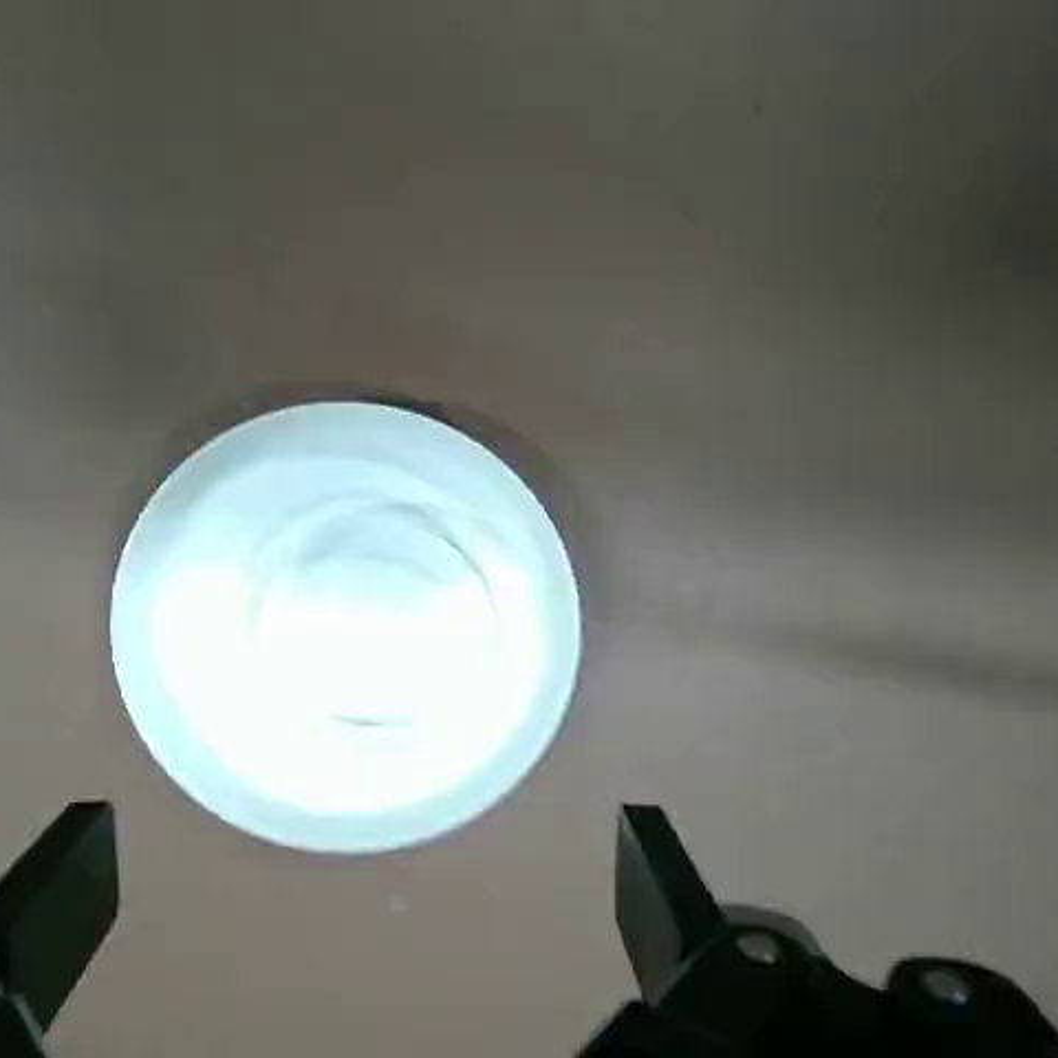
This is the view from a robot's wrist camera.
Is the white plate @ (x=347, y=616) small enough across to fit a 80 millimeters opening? no
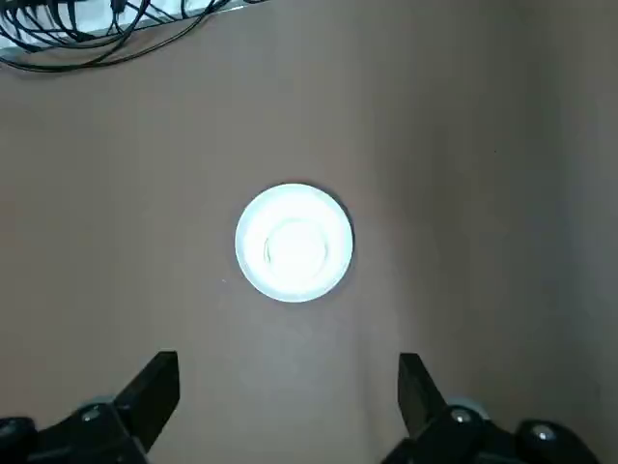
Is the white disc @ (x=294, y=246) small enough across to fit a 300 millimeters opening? yes
